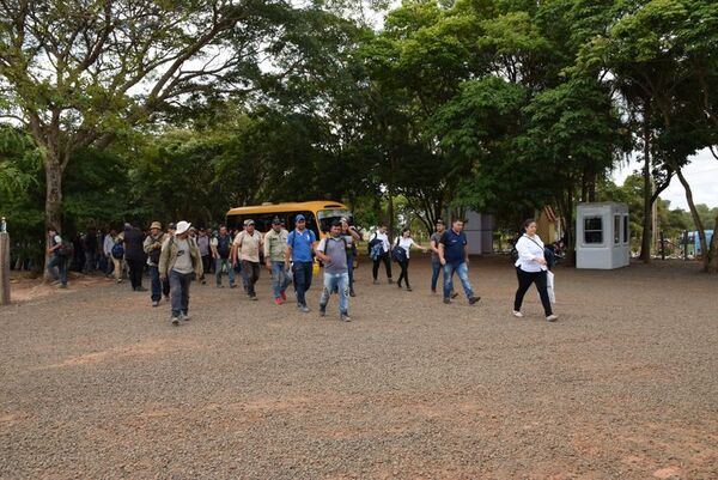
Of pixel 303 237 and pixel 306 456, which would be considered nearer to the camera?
pixel 306 456

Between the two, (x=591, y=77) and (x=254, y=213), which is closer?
(x=591, y=77)

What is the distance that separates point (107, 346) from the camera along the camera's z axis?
7.63 meters

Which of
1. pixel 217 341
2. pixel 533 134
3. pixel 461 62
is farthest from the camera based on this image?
pixel 461 62

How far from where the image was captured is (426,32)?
21188 mm

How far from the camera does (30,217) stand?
17172 mm

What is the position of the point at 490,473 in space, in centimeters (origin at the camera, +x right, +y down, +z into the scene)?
(79, 141, 364)

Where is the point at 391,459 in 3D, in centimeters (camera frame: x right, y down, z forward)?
(21, 141, 386)

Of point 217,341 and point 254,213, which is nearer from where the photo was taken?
point 217,341

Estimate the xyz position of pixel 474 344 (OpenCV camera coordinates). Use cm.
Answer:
(142, 128, 737)

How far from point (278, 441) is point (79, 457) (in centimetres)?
129

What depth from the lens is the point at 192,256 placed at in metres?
9.53

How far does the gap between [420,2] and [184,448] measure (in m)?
22.7

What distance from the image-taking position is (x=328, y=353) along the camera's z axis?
22.8 ft

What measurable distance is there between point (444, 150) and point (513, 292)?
8800 millimetres

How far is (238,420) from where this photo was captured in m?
4.62

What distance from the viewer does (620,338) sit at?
25.2 feet

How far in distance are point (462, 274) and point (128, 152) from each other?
13.4 meters

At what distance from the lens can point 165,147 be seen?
1223 inches

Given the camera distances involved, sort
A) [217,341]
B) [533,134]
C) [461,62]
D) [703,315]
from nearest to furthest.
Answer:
1. [217,341]
2. [703,315]
3. [533,134]
4. [461,62]

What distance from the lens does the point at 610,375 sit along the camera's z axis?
5758 millimetres

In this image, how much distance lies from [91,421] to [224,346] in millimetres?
2871

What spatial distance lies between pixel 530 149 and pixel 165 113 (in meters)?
12.6
